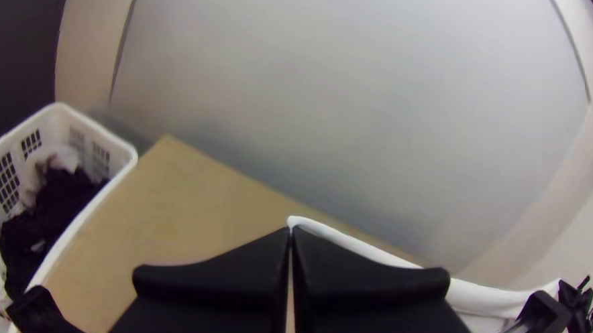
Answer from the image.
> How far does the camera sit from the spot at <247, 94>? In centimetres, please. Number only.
61.4
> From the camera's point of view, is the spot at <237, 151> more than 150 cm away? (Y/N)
N
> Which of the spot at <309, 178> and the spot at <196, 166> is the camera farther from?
spot at <309, 178>
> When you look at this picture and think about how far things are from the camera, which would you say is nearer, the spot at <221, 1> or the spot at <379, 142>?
spot at <221, 1>
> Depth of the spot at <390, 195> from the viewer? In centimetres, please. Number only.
73.9
